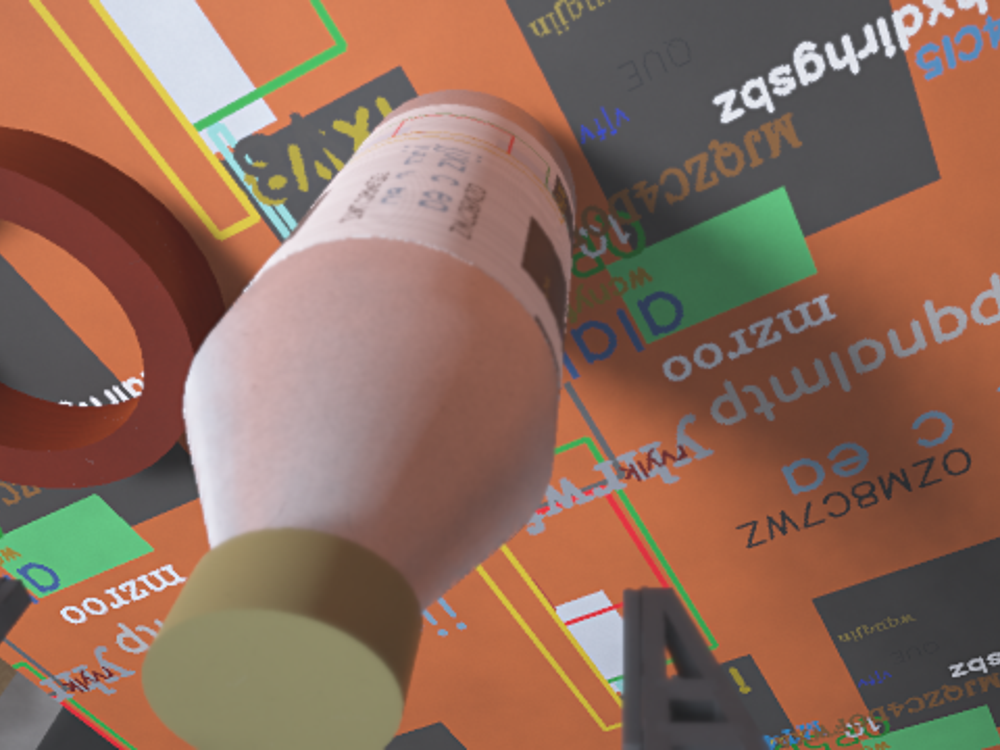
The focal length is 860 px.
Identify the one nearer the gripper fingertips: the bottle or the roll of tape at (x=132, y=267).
the bottle

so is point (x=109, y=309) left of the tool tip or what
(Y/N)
Y

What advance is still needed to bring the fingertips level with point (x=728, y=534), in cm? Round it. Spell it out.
fifteen centimetres

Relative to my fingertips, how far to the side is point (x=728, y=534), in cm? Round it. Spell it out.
eight centimetres to the right

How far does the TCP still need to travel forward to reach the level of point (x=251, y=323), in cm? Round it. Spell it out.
three centimetres

